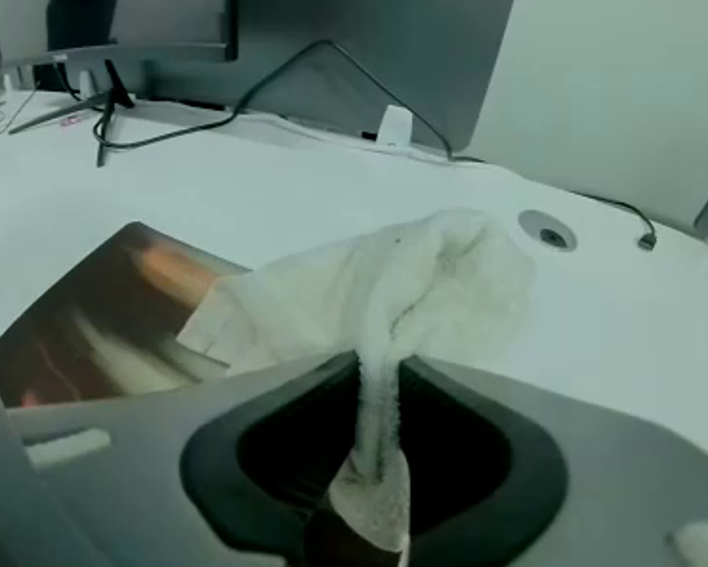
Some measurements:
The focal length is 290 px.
The spot at (441, 184) is farther from the camera than the spot at (241, 256) by 3.4 inches.
